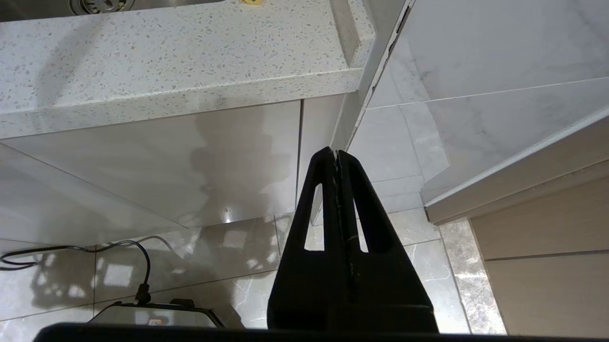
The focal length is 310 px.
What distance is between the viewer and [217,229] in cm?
104.8

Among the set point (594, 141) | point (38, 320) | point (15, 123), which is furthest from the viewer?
point (38, 320)

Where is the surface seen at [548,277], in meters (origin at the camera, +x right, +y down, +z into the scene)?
(0.706, 0.309, 0.883)

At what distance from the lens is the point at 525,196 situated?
28.76 inches

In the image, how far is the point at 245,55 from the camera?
0.281 m

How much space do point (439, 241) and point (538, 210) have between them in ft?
1.161

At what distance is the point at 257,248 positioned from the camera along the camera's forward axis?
1.047 m

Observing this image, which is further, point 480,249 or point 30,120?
point 480,249

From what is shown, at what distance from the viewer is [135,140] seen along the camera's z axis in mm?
357

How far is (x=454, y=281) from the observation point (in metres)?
1.104

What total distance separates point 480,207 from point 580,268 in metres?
0.274

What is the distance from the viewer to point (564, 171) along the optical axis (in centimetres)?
60.4

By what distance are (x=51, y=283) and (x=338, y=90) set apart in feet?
3.885

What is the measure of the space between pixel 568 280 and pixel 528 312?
0.779 ft

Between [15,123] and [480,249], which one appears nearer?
[15,123]

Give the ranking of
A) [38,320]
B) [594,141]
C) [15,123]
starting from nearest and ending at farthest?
1. [15,123]
2. [594,141]
3. [38,320]

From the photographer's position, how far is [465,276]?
111.3 cm

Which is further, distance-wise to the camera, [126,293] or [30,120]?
[126,293]

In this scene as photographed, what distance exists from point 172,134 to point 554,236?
3.202 ft

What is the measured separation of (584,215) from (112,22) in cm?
98.8

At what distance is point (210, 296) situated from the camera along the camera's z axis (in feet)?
3.289

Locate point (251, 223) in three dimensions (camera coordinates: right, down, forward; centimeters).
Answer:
(-19.1, 18.0, 106.4)

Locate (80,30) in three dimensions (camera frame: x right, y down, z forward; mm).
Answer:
(-210, -131, 281)
